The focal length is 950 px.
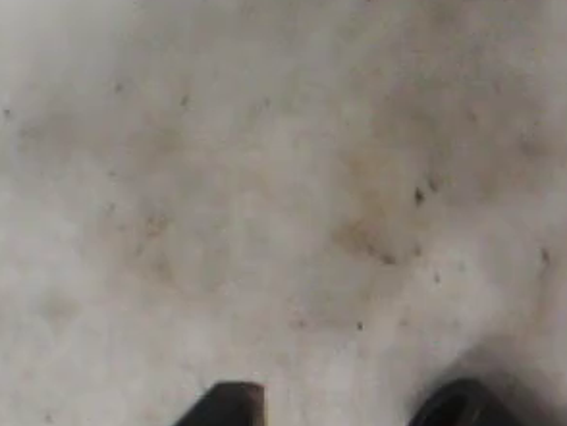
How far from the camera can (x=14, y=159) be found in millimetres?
143

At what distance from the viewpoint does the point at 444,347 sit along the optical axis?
0.146 meters

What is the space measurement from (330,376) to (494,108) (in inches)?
1.93

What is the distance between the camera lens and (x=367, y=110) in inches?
5.31

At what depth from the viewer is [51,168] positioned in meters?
0.143

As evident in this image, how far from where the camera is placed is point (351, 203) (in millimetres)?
140

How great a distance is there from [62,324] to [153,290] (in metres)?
0.015

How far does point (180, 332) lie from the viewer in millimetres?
150

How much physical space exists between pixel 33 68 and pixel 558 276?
0.081 meters

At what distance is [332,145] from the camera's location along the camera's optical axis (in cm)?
13.7

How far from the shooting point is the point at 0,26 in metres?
0.137

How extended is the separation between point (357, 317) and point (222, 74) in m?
0.042

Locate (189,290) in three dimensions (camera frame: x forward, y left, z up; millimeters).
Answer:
(147, 14, -12)

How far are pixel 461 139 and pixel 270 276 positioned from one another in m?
0.035

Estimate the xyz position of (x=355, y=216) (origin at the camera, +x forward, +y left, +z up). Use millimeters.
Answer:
(140, -11, -1)

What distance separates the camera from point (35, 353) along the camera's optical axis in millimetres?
153

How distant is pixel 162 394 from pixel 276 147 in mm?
44

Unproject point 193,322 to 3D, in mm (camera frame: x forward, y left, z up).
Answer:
(149, 13, -17)
